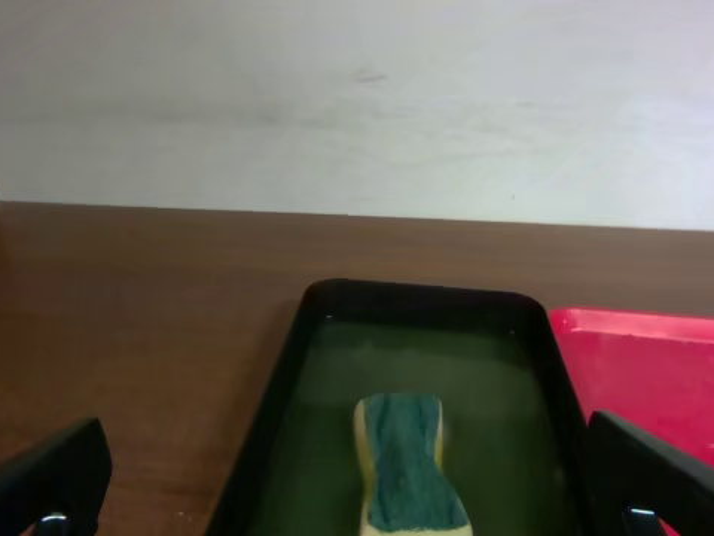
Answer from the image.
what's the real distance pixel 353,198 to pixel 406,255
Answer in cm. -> Approximately 13.2cm.
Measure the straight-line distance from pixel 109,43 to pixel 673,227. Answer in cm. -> I'd say 72.1cm.
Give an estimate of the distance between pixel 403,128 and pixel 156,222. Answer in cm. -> I'd say 33.0cm.
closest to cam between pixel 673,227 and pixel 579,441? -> That's pixel 579,441.
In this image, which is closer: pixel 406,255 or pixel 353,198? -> Going with pixel 406,255.
